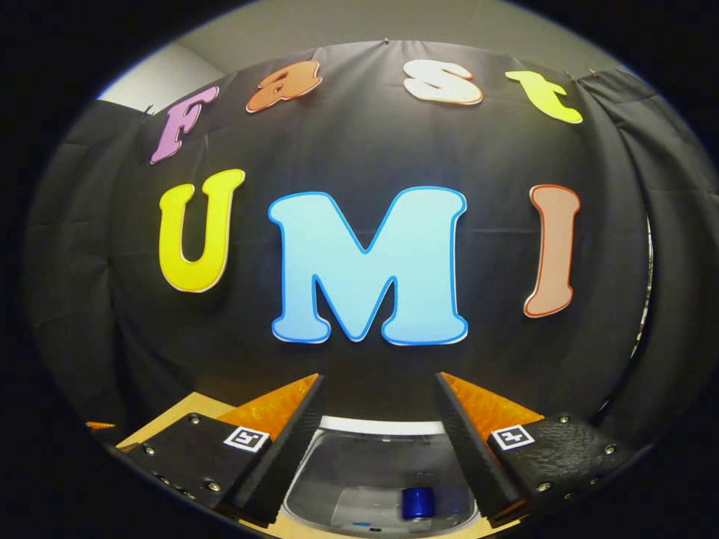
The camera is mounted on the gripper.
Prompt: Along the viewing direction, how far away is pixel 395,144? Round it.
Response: 35 centimeters

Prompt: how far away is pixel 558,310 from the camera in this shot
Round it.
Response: 35 centimeters

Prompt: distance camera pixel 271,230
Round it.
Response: 37 centimeters

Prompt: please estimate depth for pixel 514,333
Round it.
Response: 36 centimeters

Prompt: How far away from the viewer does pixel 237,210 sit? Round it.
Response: 38 centimeters

